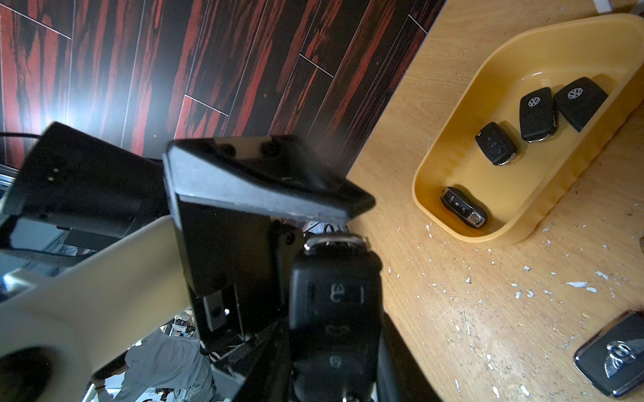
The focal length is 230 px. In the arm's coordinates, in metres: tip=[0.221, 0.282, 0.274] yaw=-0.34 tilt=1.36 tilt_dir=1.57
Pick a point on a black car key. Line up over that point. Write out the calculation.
Black car key: pixel (334, 298)
Going straight down, the gripper lands at: (576, 372)
Gap right in the picture ≈ 0.025 m (as if seen from straight overhead; perspective puts the point's pixel left of the landing spot)
Gap up in the picture ≈ 0.001 m
Picture right, in the arm's axes = (cos(yaw), sin(yaw)) = (cos(-0.34), sin(-0.34)) = (0.943, -0.333)
Picture up, in the arm's axes = (-sin(yaw), cos(yaw)) = (0.333, 0.943)
Move = gap right * picture right + gap up * picture up = 0.025 * (0.943, -0.333) + 0.001 * (0.333, 0.943) = (0.024, -0.007) m
Goal = tip + move = (0.221, 0.282) + (0.024, -0.007) = (0.245, 0.275) m
Distance to move = sqrt(0.024^2 + (-0.007)^2) = 0.025 m
Lined up before the move (within 0.02 m)? 0.025 >= 0.02, so no
